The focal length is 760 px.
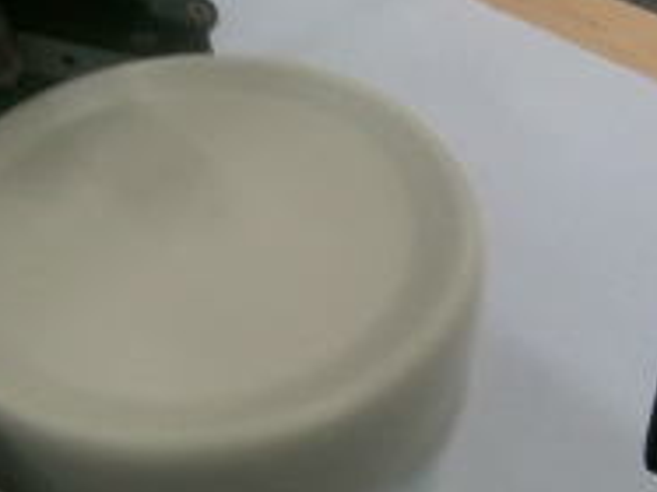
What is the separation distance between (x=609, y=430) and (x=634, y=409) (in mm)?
13

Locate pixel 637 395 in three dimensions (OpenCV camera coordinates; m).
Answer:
(0.110, 0.054, 0.296)

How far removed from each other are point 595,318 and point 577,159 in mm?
100

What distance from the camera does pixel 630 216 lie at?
36.5 centimetres

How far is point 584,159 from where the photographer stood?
1.290ft

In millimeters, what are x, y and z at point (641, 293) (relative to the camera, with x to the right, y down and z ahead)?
(124, 20, 332)

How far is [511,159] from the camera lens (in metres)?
0.393

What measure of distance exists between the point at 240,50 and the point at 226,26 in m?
0.030

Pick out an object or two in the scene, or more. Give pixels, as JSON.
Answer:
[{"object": "jar", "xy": [194, 311]}]

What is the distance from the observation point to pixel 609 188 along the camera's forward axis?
37.9 centimetres

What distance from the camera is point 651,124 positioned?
1.355 ft

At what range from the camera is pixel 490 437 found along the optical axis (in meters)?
0.280

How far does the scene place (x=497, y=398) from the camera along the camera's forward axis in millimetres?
292

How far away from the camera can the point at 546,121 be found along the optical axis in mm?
416

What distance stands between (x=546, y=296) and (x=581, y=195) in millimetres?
69
